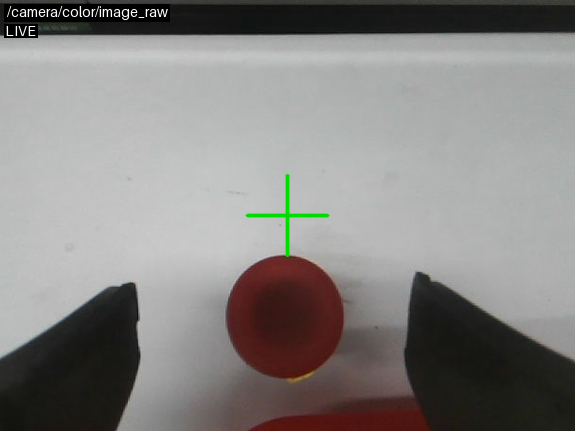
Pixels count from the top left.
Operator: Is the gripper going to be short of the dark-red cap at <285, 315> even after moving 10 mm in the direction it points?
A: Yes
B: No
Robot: A: Yes
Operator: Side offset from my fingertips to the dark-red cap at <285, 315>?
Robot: Right by 5 mm
